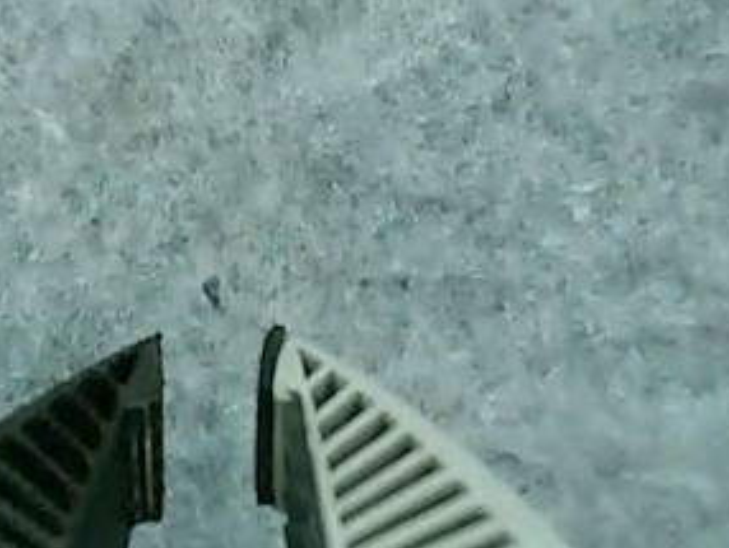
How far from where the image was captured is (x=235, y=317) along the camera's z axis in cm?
15.0

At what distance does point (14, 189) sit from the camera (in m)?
0.157

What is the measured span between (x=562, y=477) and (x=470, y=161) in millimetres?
40

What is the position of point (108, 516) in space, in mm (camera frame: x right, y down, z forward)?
(-25, 24, 113)

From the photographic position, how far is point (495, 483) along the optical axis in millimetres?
108

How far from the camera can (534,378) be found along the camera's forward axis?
14.6cm

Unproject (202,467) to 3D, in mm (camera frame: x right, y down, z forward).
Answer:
(-20, 24, 146)

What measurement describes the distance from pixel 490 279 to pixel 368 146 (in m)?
0.023

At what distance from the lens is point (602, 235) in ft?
0.483

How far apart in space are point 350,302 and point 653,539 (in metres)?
0.044

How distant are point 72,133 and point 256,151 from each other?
26mm

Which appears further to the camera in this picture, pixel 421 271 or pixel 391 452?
pixel 421 271

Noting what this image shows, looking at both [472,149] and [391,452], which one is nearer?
[391,452]

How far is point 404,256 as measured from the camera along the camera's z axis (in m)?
0.149

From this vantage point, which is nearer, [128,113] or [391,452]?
[391,452]

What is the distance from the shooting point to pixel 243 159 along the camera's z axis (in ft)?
0.492

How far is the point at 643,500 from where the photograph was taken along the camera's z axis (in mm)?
143

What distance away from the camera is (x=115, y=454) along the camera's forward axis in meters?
0.116

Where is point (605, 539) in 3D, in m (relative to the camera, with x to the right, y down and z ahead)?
(0.027, 0.030, 0.143)

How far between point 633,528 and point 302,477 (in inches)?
2.01

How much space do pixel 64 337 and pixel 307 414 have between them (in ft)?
0.159
